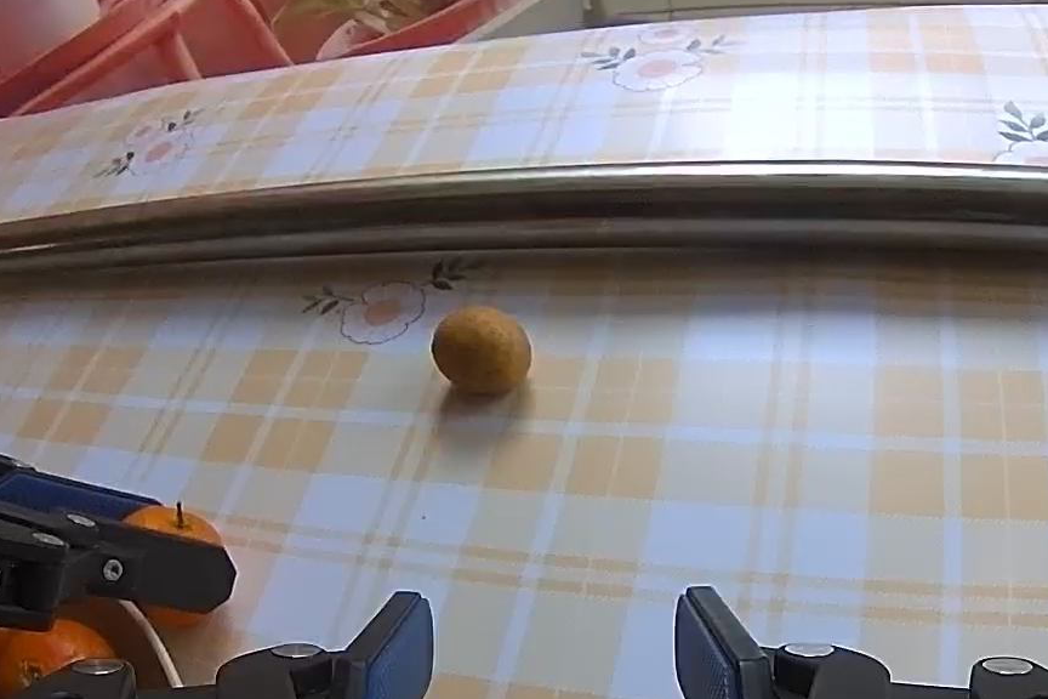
Operator: is the brown round fruit over 40 millimeters wide
(Y/N)
It may not be in the frame, in which case answer None.
Robot: N.
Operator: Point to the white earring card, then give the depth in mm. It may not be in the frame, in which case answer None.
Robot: None
